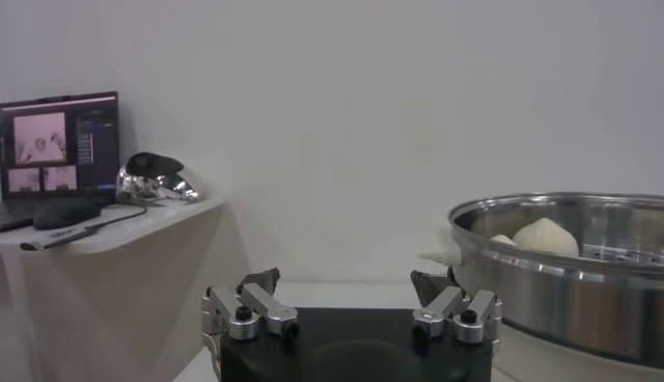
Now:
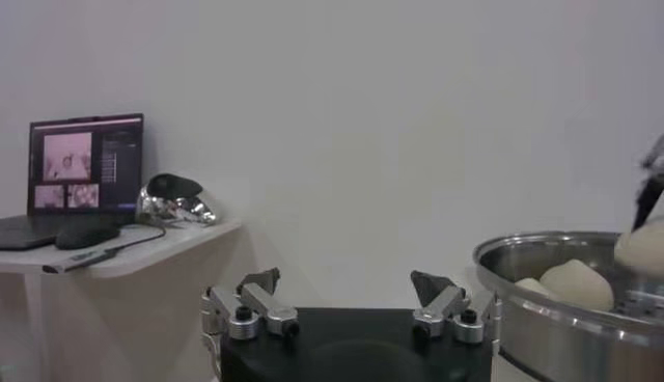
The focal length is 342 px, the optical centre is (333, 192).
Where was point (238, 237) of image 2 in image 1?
[221, 212]
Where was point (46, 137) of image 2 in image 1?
[15, 119]
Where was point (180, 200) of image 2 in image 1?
[160, 179]
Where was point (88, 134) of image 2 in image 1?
[61, 114]
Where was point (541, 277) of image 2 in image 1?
[513, 235]
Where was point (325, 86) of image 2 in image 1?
[303, 59]
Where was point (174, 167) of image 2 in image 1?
[153, 146]
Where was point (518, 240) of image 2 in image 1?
[491, 202]
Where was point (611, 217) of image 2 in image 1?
[582, 181]
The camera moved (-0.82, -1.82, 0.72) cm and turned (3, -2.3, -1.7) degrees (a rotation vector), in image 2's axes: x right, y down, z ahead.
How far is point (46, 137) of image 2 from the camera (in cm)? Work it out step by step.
Match in image 1: (15, 119)
Lens distortion: small
Without the rotation = (15, 119) rotated by (-3, 2.3, 1.7) degrees = (45, 131)
Disparity in y = 131 - 137 = -6 px, too small to triangulate
Depth ≈ 90.3 cm
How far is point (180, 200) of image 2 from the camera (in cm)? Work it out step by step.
Match in image 1: (160, 179)
Lens distortion: small
Without the rotation = (160, 179) rotated by (-3, 2.3, 1.7) degrees = (177, 192)
Disparity in y = 192 - 200 = -8 px, too small to triangulate
Depth ≈ 72.9 cm
